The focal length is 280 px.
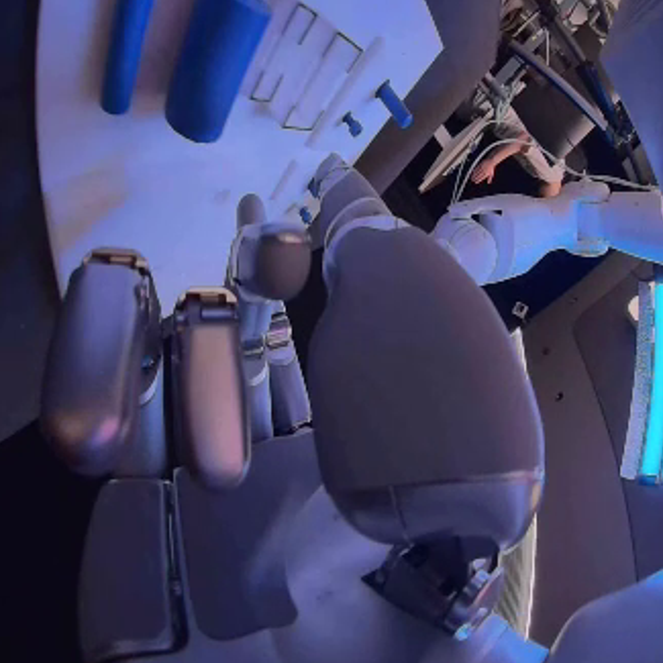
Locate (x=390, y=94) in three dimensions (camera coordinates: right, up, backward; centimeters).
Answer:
(6.3, 18.7, -22.9)

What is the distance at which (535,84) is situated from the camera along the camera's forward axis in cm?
95.8

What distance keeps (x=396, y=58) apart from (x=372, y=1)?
0.313 ft

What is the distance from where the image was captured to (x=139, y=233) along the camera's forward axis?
0.523 ft

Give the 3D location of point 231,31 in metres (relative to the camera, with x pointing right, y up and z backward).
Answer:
(-0.037, 0.090, -0.073)

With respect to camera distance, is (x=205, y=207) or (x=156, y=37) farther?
(x=205, y=207)

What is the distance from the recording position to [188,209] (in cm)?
18.4

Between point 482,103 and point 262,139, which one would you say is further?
point 482,103

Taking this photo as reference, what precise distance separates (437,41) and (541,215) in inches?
11.30

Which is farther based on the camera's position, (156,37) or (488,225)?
(488,225)

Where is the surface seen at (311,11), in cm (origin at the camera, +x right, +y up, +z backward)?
(-0.9, 13.4, -10.2)

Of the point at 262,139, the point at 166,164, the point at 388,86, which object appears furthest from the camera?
the point at 388,86

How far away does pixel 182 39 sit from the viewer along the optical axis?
0.082m

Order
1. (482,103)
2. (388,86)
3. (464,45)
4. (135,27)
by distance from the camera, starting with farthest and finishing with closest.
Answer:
(482,103) > (464,45) > (388,86) > (135,27)

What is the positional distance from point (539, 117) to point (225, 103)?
1.654 meters

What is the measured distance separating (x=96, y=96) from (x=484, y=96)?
67.53 inches

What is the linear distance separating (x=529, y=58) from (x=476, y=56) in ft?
0.784

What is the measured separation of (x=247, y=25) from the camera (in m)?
0.073

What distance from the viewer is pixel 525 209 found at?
14.22 inches

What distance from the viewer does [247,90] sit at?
0.417 ft

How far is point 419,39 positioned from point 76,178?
1.033ft

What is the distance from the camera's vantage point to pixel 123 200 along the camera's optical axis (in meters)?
0.128

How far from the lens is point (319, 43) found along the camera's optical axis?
0.403ft
